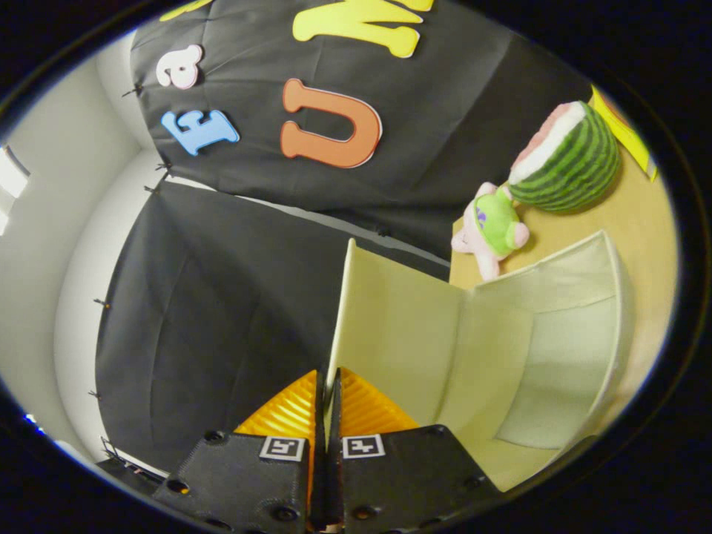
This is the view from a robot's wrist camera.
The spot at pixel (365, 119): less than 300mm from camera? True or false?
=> false
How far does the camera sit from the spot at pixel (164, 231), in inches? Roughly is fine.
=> approx. 32in
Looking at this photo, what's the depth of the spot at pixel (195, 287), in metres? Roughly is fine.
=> approx. 0.78m
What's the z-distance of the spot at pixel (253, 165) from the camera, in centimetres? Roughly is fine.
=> approx. 75cm
